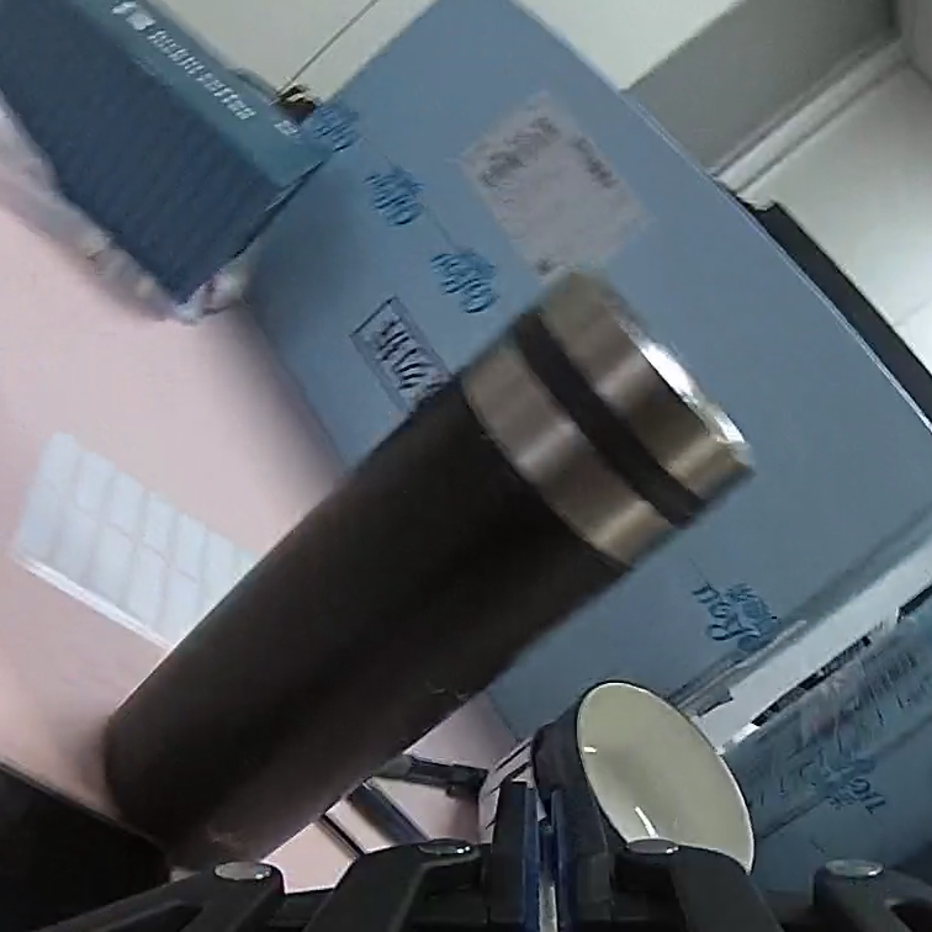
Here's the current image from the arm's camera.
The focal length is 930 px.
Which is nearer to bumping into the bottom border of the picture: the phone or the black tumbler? The phone.
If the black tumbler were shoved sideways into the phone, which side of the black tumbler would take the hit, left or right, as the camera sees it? Left.
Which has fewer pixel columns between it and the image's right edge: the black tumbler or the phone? The black tumbler.
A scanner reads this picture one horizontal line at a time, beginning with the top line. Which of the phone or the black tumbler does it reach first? The black tumbler.
